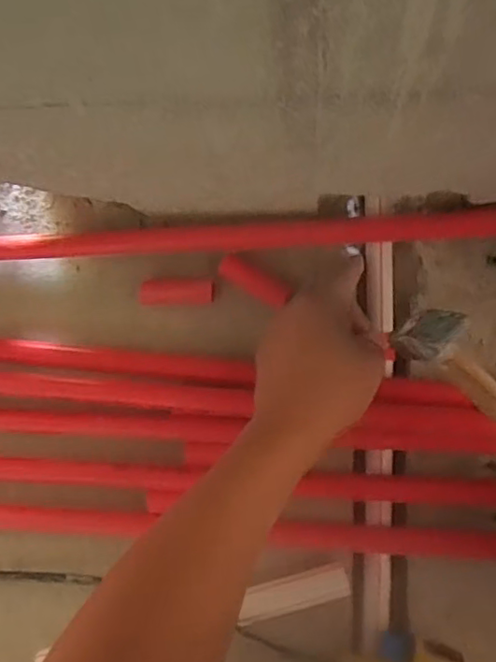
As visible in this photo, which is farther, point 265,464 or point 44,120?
point 265,464

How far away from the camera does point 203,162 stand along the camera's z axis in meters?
0.387

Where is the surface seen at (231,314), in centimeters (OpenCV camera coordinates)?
(-1.4, -1.3, 50.3)

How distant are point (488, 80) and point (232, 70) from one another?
0.115 metres

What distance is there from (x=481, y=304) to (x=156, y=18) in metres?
0.333

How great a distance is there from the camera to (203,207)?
18.58 inches

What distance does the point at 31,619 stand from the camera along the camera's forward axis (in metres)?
0.487

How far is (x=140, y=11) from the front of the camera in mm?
237

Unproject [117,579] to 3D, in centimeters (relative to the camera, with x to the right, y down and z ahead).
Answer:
(-7.1, 13.5, 32.3)

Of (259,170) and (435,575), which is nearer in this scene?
(259,170)

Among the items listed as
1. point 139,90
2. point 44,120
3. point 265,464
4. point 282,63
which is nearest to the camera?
point 282,63

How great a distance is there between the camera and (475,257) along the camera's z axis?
48.1 cm

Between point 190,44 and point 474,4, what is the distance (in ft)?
0.362

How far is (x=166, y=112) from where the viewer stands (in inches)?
12.54

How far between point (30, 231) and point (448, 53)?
38.4cm

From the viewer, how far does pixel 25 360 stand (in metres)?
0.500

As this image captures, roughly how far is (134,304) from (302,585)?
0.265 m

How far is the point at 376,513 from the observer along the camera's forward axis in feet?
1.545

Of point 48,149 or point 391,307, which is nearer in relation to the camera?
point 48,149

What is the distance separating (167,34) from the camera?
0.252 meters

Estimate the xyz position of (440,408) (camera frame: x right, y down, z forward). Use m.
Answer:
(0.150, 0.060, 0.476)

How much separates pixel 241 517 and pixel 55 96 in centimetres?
24.9

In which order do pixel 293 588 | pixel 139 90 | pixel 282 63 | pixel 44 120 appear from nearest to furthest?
pixel 282 63, pixel 139 90, pixel 44 120, pixel 293 588
